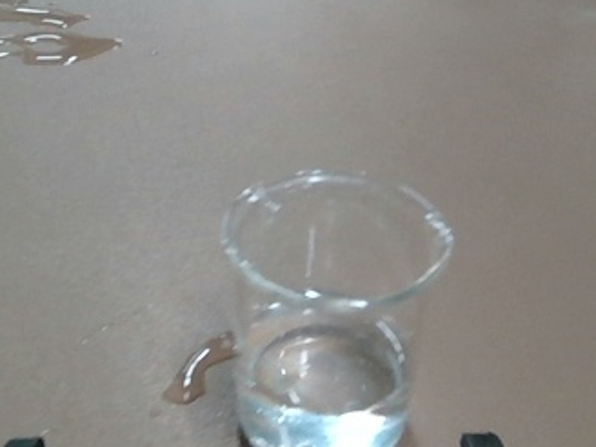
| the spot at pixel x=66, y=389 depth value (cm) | 19.3 |
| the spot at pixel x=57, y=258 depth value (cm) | 23.9 |
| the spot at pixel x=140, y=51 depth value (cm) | 38.7 |
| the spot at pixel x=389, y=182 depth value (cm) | 28.5 |
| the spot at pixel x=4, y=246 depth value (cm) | 24.3 |
